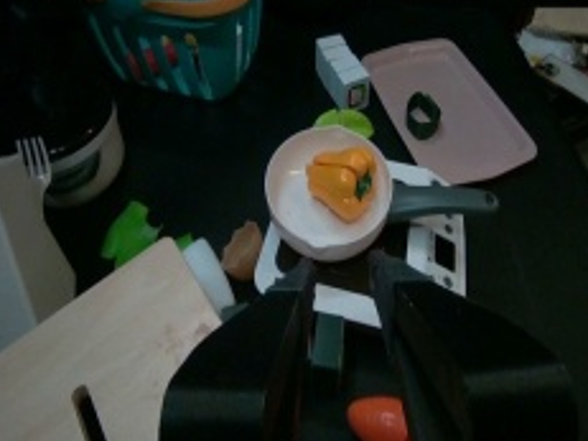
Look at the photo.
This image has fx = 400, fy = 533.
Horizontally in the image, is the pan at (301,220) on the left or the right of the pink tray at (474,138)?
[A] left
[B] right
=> A
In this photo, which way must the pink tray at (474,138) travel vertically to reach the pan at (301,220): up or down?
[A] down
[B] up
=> A
